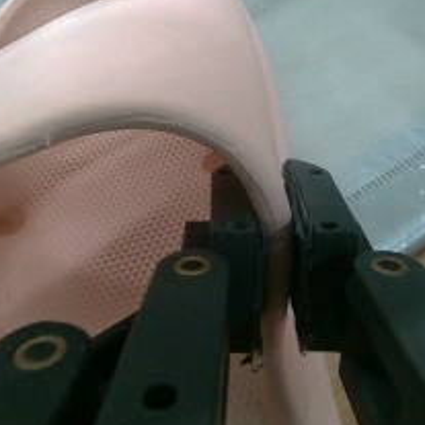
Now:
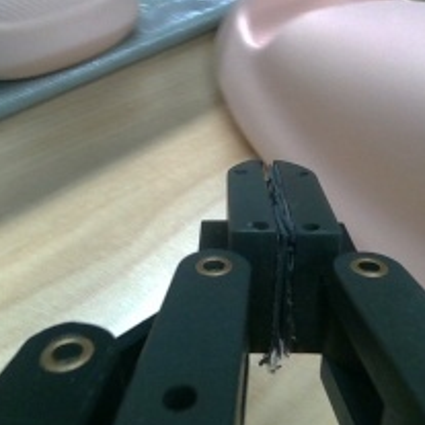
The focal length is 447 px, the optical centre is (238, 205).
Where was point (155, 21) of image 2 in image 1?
hidden
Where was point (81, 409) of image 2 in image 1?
on the gripper
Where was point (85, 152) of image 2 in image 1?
out of view
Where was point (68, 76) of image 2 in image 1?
hidden
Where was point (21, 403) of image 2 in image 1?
on the gripper
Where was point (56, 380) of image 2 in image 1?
on the gripper
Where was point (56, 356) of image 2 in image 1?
on the gripper
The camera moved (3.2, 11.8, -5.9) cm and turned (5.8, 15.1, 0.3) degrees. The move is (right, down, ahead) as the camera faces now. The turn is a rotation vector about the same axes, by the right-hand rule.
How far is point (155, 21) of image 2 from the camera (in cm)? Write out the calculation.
In image 1: hidden, so can't triangulate
Estimated depth ~ 21.5 cm
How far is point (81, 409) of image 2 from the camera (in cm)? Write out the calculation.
In image 1: it moves with the camera, so can't triangulate
Estimated depth ~ 5.2 cm
